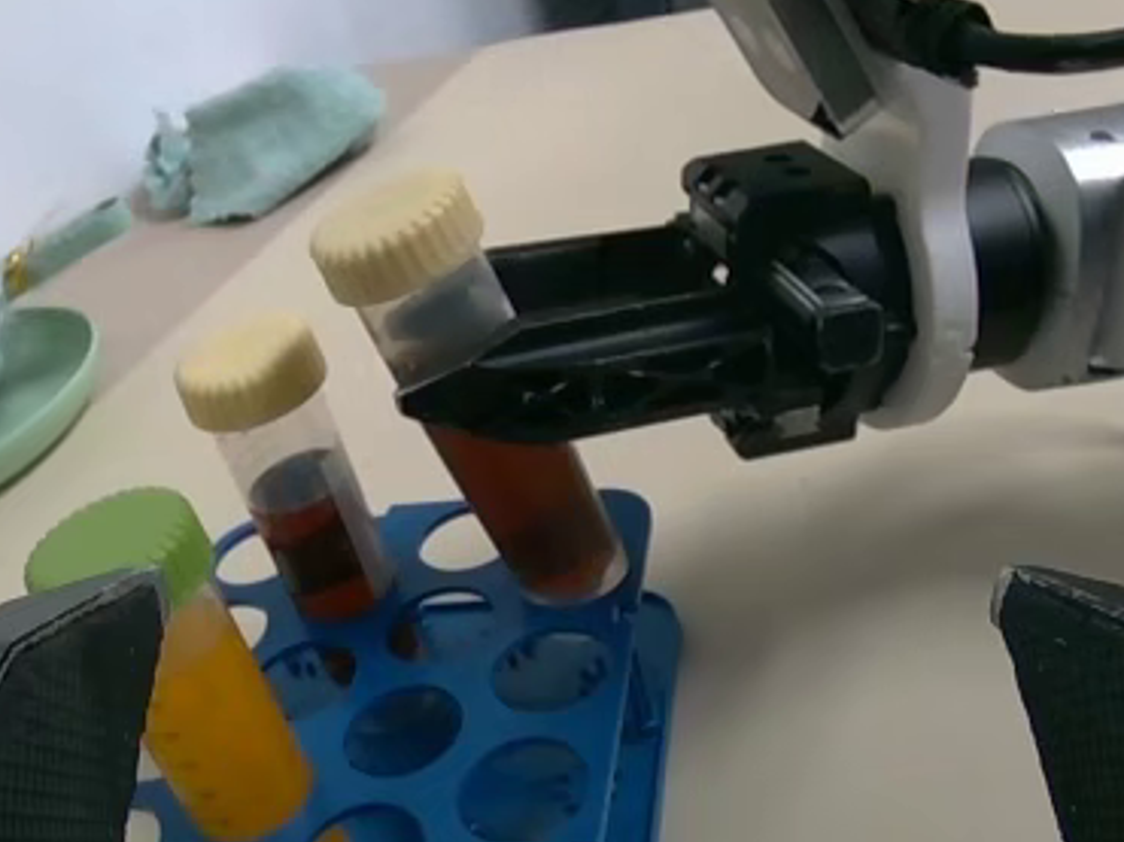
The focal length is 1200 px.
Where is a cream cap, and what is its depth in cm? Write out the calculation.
Pixel: (399, 235)
Edge pixels: (322, 275), (471, 200)
Size in pixels = sqrt((471 - 322)^2 + (275 - 200)^2) = 167 px
Actual size ≈ 3.2 cm
Depth = focal length * actual size / size in pixels = 1200 * 3.2 / 167 = 23.0 cm
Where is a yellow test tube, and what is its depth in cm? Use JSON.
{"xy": [217, 737], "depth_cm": 23.7}
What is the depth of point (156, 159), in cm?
80.6
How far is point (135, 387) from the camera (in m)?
0.588
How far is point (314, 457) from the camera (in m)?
0.281
